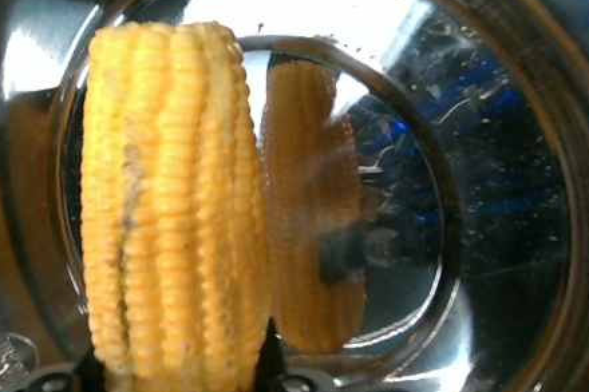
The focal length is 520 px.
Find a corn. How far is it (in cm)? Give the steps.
Location: (172, 178)
Edges: (83, 255), (266, 243)
Apparent span = sqrt((266 - 83)^2 + (255 - 243)^2) = 183 px
Actual span ≈ 4.4 cm
Distance = focal length * actual span / apparent span = 520 * 4.4 / 183 = 12.5 cm
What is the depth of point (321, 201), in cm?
16.3
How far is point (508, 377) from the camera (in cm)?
16.0
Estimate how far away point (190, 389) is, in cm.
12.0
